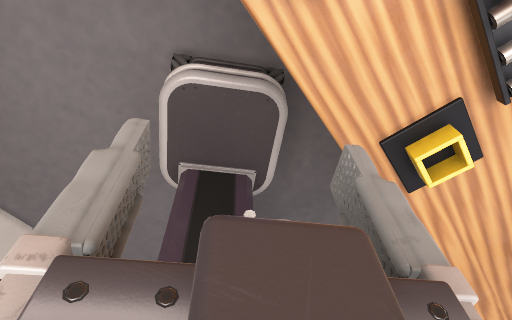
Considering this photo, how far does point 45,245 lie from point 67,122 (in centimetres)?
135.1

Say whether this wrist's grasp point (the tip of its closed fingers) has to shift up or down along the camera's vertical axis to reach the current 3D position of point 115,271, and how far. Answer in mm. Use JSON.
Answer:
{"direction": "down", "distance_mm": 26}

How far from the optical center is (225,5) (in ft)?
3.329

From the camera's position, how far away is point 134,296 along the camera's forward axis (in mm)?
63

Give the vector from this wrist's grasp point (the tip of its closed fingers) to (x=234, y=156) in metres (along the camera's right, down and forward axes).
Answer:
(-0.068, -0.010, 0.893)

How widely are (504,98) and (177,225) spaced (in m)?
0.731

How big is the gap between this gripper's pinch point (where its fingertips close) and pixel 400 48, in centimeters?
31.8

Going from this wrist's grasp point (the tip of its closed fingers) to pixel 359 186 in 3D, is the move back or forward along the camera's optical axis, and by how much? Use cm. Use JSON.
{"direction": "back", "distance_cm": 2.9}

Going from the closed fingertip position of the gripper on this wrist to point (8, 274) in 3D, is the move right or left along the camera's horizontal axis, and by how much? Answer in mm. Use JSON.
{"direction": "left", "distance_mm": 54}

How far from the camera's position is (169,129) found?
985 millimetres

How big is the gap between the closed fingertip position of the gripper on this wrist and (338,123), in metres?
0.307

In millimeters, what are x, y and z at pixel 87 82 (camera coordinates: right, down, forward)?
(-619, -284, 1140)

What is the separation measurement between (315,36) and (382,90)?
0.119 m

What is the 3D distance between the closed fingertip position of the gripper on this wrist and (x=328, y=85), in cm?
28.2

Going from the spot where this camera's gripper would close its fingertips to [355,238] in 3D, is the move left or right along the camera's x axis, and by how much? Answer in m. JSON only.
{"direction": "right", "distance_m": 0.022}

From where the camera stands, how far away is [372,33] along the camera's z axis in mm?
371

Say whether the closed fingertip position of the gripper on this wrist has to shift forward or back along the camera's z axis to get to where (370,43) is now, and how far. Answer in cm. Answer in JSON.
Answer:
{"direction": "forward", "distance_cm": 21.9}

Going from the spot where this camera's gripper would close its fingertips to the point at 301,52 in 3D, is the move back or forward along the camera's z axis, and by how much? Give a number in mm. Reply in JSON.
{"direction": "forward", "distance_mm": 222}

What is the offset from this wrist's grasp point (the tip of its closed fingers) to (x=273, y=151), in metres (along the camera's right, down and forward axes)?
(0.063, -0.026, 0.889)

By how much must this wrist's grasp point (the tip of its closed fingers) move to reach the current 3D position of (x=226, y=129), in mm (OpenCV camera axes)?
(-90, -95, 834)
